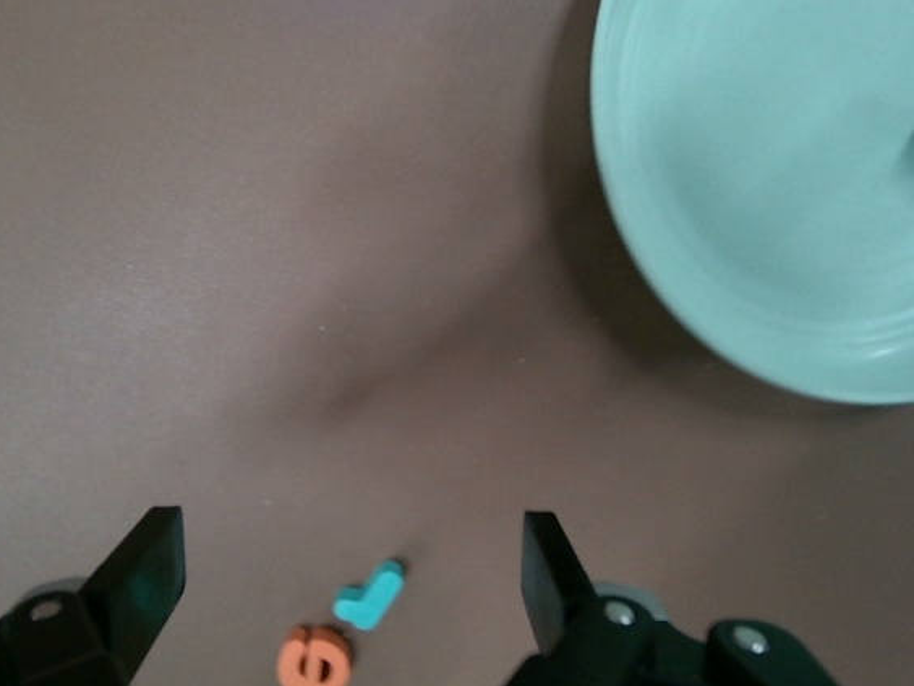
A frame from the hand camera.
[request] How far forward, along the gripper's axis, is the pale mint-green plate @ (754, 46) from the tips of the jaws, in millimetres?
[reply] 54
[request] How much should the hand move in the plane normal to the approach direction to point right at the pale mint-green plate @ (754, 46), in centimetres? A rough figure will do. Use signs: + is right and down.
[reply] (13, -14)
